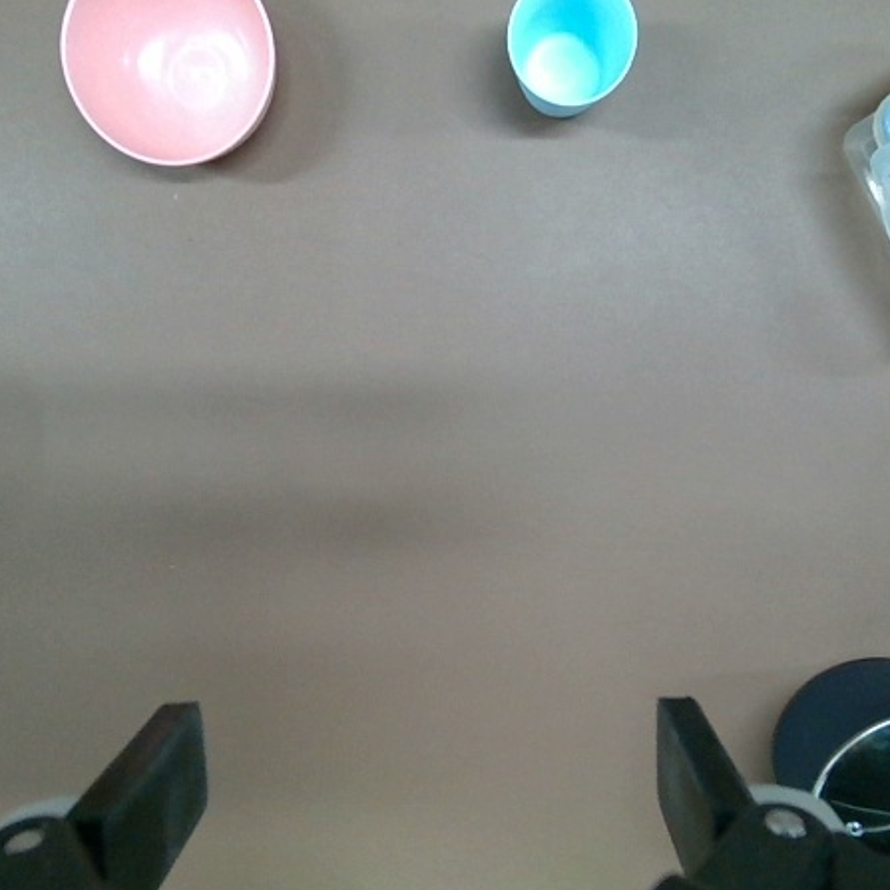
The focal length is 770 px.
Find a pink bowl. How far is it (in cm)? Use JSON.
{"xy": [168, 48], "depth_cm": 51.8}
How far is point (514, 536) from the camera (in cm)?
58.7
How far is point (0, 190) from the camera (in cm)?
55.1
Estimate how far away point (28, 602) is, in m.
0.60
